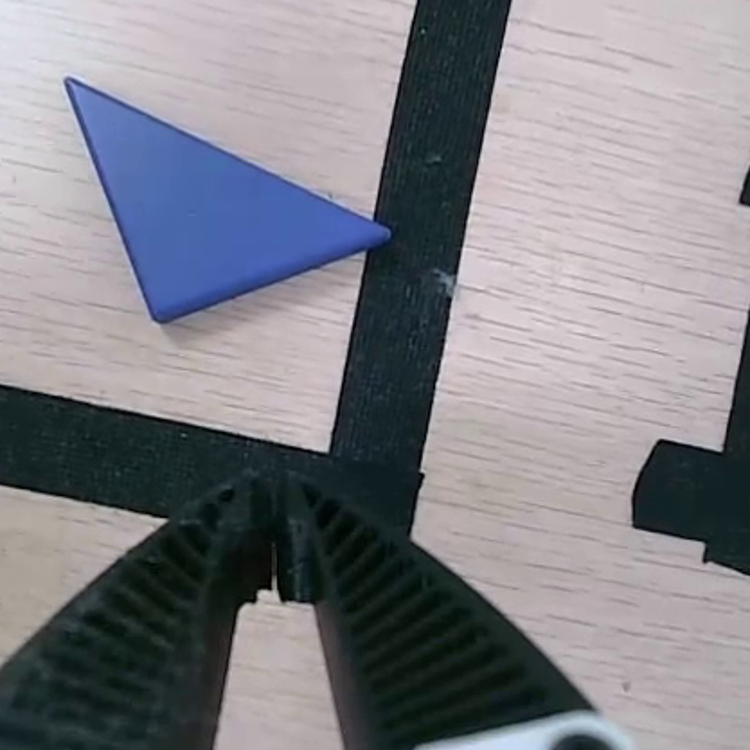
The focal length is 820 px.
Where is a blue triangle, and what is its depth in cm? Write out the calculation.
Position in the image: (207, 214)
Opposite edges: (151, 317), (230, 153)
Span in the image = sqrt((230 - 151)^2 + (317 - 153)^2) = 182 px
True span ≈ 3.4 cm
Distance = focal length * true span / span in the image = 820 * 3.4 / 182 = 15.3 cm
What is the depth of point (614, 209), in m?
0.166
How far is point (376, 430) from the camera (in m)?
0.161
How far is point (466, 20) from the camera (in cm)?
16.4
